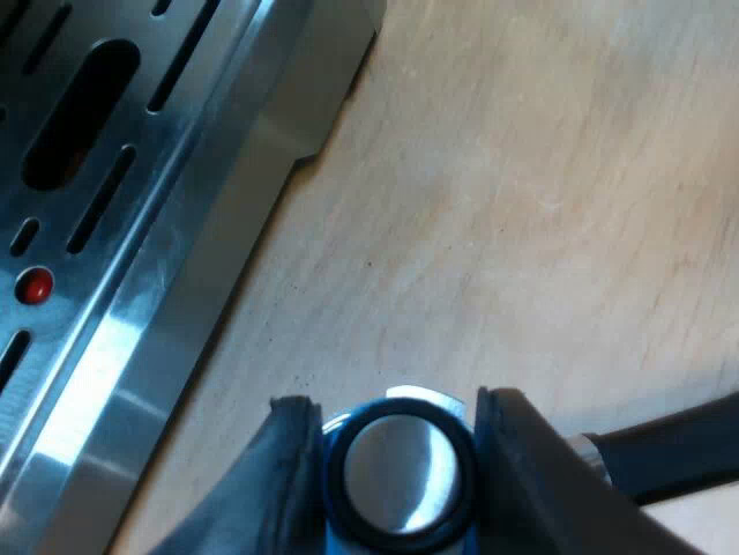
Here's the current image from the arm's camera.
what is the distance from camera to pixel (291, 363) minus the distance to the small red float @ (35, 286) About 2in.
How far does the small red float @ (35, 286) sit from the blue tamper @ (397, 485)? About 5in.
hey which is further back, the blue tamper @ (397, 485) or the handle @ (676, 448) The handle.
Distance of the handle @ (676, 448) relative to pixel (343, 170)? About 6in.
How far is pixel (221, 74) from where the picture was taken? About 8in.
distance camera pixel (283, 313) About 9in.
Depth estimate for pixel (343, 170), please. About 10in.
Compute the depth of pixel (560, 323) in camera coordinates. About 9in.
